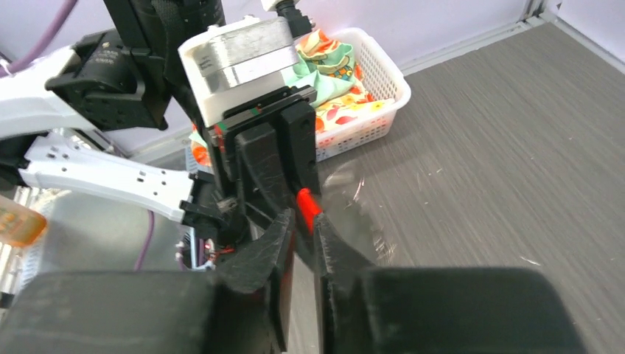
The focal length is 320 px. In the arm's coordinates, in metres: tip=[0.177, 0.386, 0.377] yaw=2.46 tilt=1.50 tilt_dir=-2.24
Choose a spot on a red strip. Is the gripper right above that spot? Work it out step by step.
Red strip: at (309, 200)
Spot straight below the gripper: (365, 342)
Offset right in the picture ≈ -0.008 m
Offset up in the picture ≈ 0.044 m
Picture right, in the arm's axes = (cos(yaw), sin(yaw)) = (cos(2.46), sin(2.46)) = (-0.777, 0.630)
Picture up, in the arm's axes = (-sin(yaw), cos(yaw)) = (-0.630, -0.777)
Move = offset right * picture right + offset up * picture up = -0.008 * (-0.777, 0.630) + 0.044 * (-0.630, -0.777) = (-0.022, -0.039) m
Goal = tip + move = (0.177, 0.386) + (-0.022, -0.039) = (0.155, 0.347) m
Distance to move = sqrt((-0.022)^2 + (-0.039)^2) = 0.045 m
Lined up (within 0.02 m)? 0.045 >= 0.02, so no
